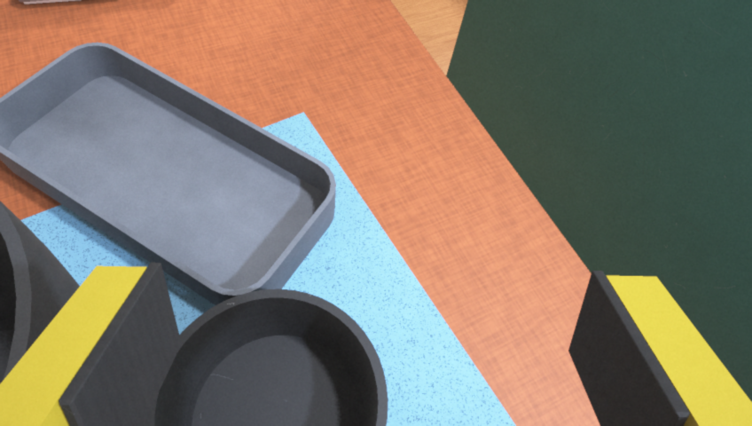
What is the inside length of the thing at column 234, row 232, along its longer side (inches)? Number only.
8
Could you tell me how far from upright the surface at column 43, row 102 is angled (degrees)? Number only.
0
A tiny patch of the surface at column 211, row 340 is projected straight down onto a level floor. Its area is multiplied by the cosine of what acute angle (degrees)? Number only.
84
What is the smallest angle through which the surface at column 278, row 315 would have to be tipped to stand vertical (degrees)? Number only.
7
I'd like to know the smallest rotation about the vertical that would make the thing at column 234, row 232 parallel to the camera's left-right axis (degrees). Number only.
31
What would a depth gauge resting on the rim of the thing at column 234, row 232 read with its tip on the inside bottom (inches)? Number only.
1
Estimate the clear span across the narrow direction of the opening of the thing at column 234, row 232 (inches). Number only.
4
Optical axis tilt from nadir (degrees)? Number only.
31
